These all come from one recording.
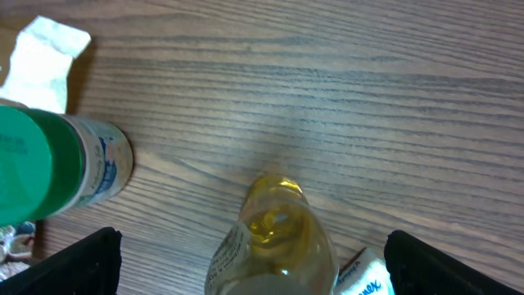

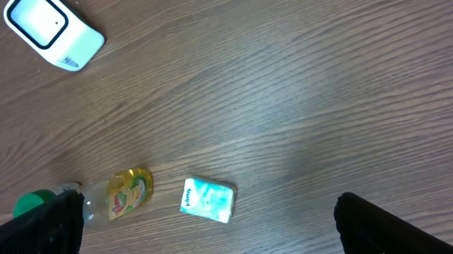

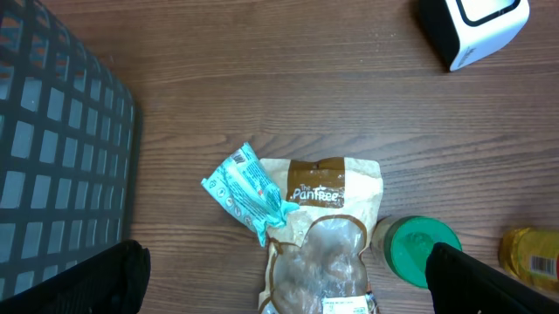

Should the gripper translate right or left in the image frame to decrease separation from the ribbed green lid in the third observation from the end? left
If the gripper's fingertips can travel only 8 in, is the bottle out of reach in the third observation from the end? nope
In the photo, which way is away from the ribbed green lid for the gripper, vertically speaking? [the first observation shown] down
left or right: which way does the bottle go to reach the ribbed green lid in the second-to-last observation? left
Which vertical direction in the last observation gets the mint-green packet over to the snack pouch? down
